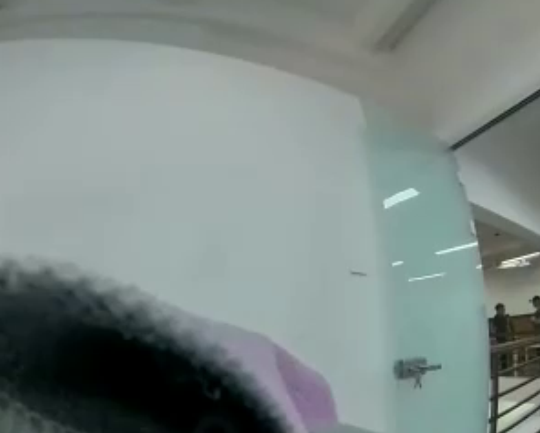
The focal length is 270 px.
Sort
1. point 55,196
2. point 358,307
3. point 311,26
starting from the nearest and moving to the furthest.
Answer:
point 55,196 → point 358,307 → point 311,26

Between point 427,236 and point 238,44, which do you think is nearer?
point 427,236

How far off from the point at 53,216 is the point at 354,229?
4.018 feet

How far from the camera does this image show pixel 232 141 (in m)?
1.185

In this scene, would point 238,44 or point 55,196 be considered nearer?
point 55,196

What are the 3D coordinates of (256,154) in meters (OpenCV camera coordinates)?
(-0.056, -0.269, 1.206)

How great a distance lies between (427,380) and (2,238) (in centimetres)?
172.7

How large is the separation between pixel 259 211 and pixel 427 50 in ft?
6.754

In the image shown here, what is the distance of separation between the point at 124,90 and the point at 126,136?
257mm

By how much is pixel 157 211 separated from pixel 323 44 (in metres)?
1.877

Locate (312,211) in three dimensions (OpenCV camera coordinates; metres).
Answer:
(0.185, -0.026, 1.208)

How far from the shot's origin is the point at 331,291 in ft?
3.598

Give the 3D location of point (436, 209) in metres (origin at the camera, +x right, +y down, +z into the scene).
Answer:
(0.960, -0.071, 1.516)

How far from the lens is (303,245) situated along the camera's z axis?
44.30 inches

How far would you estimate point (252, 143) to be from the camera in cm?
122.2

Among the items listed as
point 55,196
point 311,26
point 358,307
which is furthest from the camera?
point 311,26

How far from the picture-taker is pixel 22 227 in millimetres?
729

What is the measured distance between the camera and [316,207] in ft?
4.017

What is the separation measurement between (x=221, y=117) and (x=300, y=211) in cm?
53.4

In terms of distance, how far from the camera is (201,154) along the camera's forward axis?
1.103 metres

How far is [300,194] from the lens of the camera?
1.214 metres

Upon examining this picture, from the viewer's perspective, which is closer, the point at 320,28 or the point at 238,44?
the point at 238,44

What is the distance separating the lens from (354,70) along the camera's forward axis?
6.927 ft
